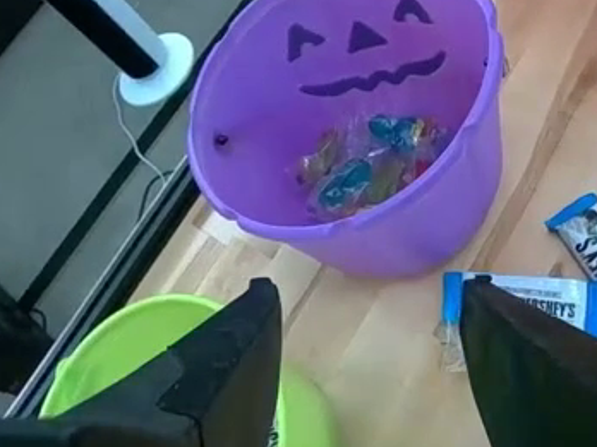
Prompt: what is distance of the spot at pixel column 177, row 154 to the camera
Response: The depth is 173.0 centimeters.

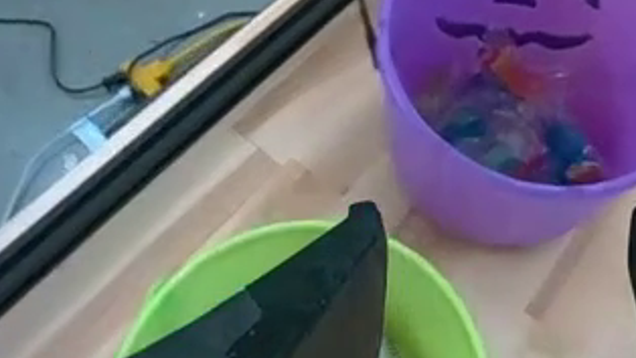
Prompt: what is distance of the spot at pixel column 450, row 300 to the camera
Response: The depth is 28.1 centimeters.

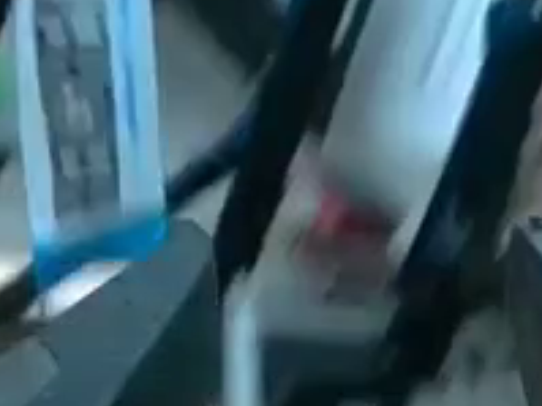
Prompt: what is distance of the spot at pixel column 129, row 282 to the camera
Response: The depth is 9.1 centimeters.

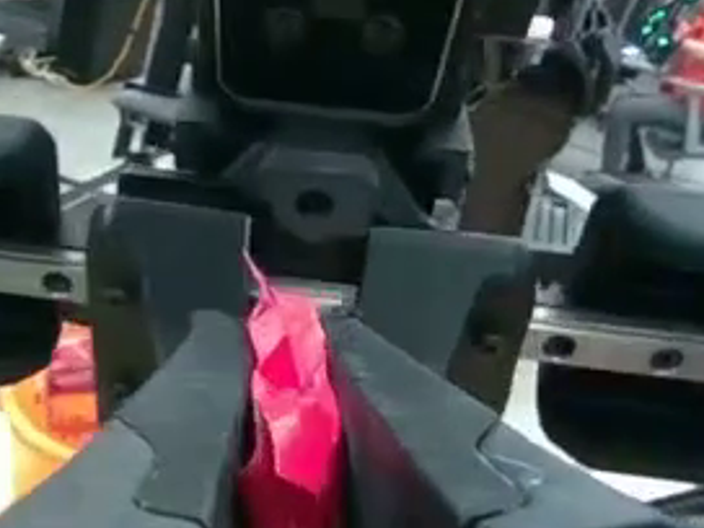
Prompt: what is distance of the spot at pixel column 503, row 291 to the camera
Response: The depth is 15.1 centimeters.

